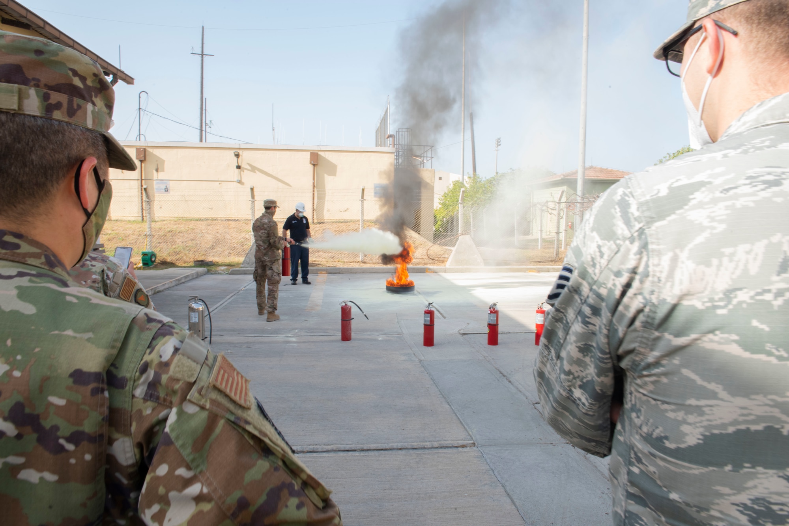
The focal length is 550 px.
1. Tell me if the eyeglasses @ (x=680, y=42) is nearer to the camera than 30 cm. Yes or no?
No
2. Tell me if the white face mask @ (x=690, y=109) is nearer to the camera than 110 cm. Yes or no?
Yes
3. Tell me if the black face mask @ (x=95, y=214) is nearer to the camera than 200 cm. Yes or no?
Yes
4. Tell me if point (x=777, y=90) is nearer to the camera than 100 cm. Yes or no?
Yes
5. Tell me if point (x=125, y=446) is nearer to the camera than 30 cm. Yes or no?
No
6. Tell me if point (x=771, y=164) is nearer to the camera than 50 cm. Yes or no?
No
